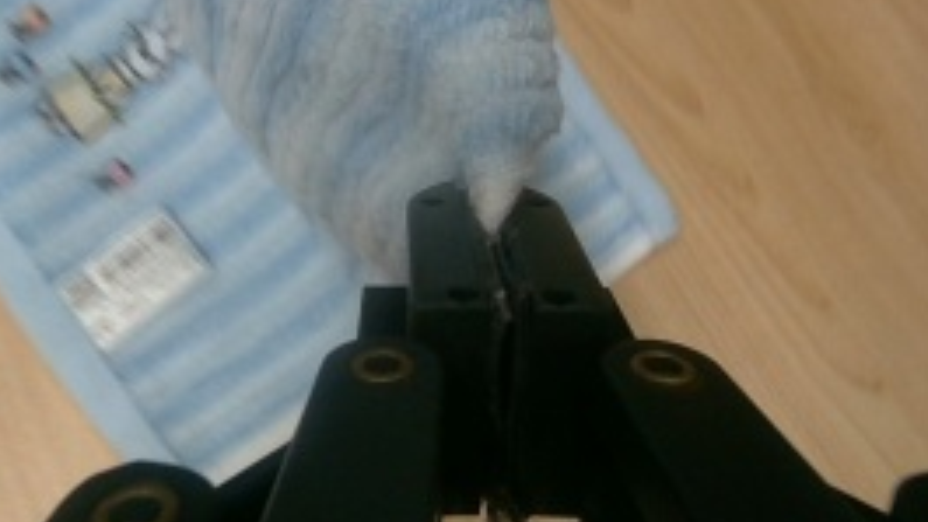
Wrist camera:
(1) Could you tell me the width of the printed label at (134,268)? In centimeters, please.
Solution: 2.6
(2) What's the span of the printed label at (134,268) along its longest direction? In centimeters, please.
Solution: 4.2
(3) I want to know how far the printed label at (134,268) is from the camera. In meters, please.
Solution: 0.244
